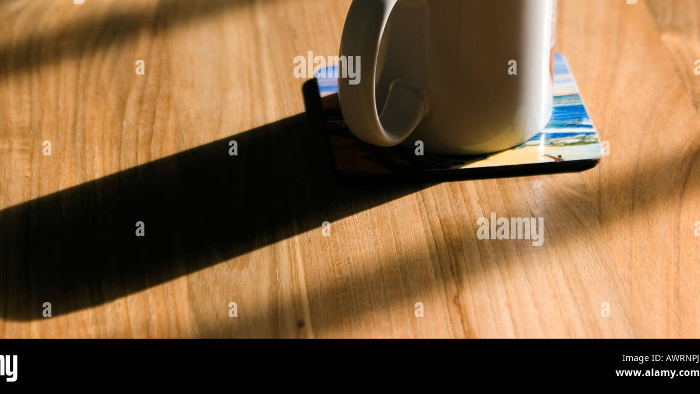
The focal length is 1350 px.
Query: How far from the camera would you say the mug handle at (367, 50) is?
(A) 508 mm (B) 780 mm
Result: (A) 508 mm
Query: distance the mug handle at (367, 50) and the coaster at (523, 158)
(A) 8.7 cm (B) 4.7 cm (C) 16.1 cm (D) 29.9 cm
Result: (A) 8.7 cm
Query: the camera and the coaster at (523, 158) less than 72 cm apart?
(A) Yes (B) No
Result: (A) Yes
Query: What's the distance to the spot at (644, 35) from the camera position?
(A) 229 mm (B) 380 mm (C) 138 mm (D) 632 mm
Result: (D) 632 mm
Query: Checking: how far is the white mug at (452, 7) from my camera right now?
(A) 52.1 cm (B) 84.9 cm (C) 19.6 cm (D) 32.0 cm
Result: (A) 52.1 cm
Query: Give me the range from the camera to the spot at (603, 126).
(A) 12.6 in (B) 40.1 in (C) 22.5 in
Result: (C) 22.5 in
